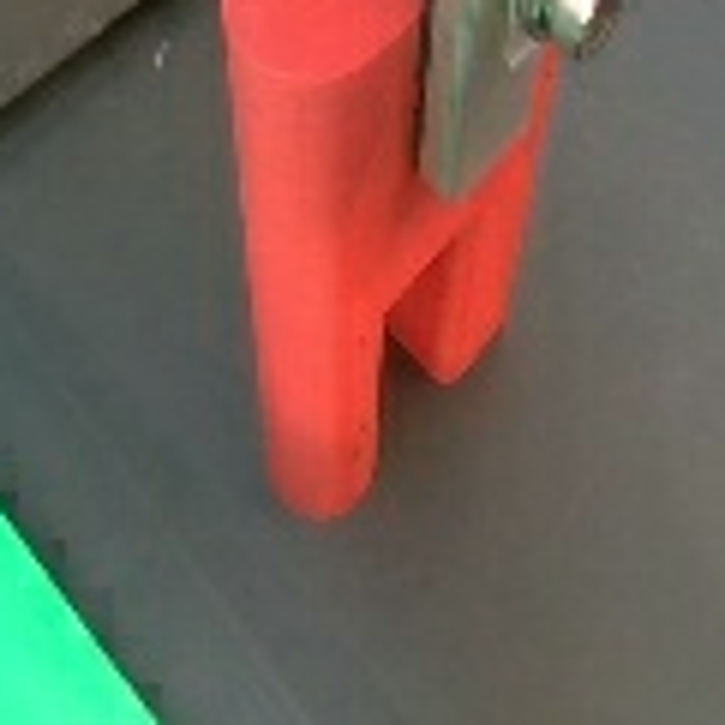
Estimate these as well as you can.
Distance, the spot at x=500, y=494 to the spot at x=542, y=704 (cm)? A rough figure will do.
About 3 cm.
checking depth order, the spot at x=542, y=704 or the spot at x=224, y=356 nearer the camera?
The spot at x=542, y=704.
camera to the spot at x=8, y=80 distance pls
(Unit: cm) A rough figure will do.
About 24 cm.
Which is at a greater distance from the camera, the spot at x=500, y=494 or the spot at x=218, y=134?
The spot at x=218, y=134.
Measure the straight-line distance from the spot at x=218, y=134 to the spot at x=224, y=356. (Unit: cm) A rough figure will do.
About 5 cm.
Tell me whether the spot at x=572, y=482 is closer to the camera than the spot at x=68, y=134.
Yes.
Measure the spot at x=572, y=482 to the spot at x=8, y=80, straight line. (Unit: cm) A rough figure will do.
About 16 cm.
